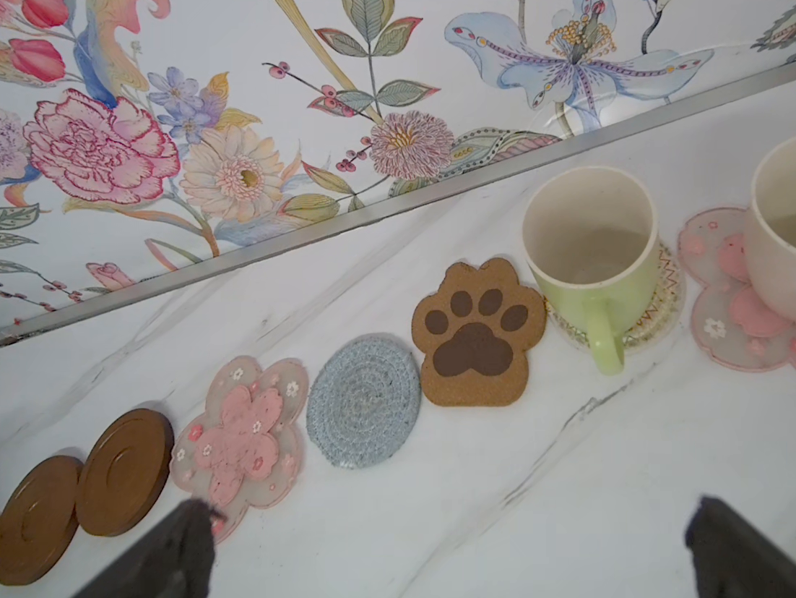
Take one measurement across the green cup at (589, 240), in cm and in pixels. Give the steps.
Physical span: about 11.9 cm
Edge pixels: (586, 166), (596, 364)
Span in pixels = sqrt((596 - 586)^2 + (364 - 166)^2) = 198 px
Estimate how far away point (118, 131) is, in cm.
47.2
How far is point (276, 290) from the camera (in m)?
0.525
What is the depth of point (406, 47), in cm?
42.5
